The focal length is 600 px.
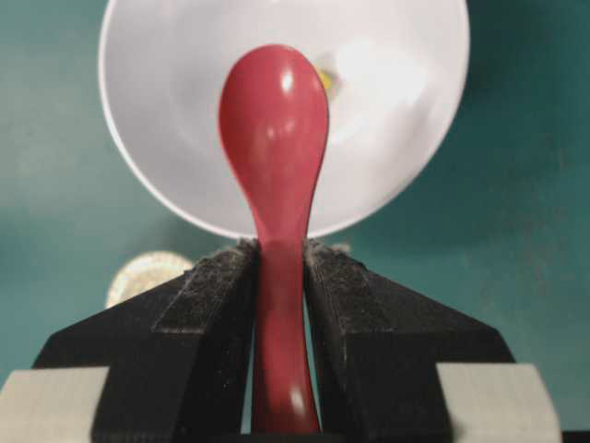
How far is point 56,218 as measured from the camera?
34.2 centimetres

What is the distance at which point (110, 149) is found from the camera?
1.095 feet

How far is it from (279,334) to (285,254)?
2.2 centimetres

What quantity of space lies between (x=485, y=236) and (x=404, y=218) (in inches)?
1.58

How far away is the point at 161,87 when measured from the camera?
0.897ft

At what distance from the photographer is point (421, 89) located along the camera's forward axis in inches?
10.38

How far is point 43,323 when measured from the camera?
0.35 meters

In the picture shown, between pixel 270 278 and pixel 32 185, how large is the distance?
0.787 feet

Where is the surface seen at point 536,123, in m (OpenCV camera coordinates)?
(0.118, -0.051, 0.288)

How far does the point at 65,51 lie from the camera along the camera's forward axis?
34.1 centimetres

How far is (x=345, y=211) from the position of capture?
0.25 meters

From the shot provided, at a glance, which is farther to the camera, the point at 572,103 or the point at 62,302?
the point at 62,302

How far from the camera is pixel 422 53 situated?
0.27m

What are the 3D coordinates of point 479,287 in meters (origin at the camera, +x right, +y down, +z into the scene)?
(0.093, 0.028, 0.294)

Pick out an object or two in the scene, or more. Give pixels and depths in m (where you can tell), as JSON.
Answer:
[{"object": "block", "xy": [324, 80]}, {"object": "spoon", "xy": [275, 176]}, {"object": "bowl", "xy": [167, 138], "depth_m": 0.275}]

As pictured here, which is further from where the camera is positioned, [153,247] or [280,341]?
[153,247]

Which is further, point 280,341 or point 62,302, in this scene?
point 62,302

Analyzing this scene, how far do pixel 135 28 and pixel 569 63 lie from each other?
20.3cm
